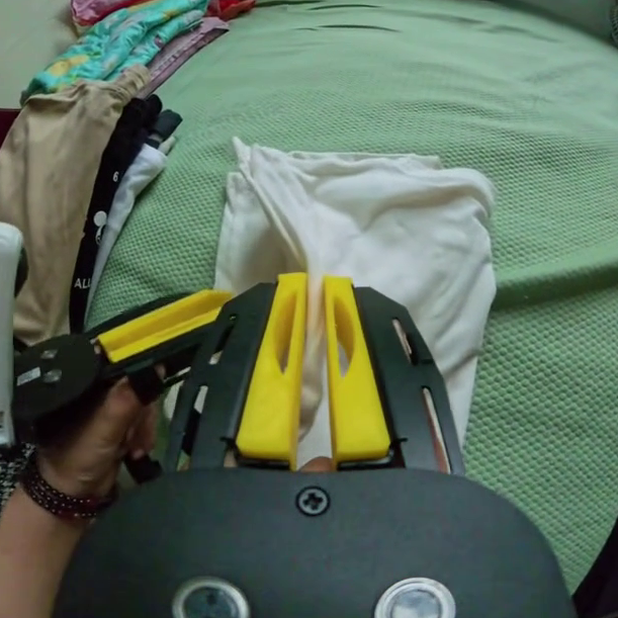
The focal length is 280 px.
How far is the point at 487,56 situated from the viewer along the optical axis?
0.36 metres

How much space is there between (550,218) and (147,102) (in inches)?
21.23

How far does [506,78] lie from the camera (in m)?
0.33

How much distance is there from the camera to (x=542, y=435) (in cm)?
18.4

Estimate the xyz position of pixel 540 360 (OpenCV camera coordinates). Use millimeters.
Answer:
(207, 51, 201)

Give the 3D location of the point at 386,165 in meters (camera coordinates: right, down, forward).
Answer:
(0.082, -0.152, 0.269)

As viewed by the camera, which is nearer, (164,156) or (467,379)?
(467,379)

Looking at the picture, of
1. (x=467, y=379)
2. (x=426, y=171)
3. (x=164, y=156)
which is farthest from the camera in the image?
(x=164, y=156)

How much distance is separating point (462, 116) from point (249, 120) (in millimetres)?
317

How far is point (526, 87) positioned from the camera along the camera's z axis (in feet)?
1.02

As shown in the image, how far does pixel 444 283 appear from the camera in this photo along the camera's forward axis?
21.8 centimetres

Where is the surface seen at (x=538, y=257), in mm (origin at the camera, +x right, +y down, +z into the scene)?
(233, -49, 227)

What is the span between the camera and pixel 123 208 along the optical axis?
0.34 meters

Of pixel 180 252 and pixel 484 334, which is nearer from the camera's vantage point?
pixel 484 334

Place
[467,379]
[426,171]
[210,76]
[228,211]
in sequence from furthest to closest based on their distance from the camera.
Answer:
1. [210,76]
2. [228,211]
3. [426,171]
4. [467,379]

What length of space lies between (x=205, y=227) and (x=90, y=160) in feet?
0.58

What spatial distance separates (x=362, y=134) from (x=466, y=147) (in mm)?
135

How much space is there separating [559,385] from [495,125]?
1.097 feet

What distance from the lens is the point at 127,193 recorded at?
13.10 inches

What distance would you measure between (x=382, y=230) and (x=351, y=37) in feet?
1.83

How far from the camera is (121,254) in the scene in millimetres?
335

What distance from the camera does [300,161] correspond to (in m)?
0.29

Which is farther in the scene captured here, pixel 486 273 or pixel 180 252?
pixel 180 252
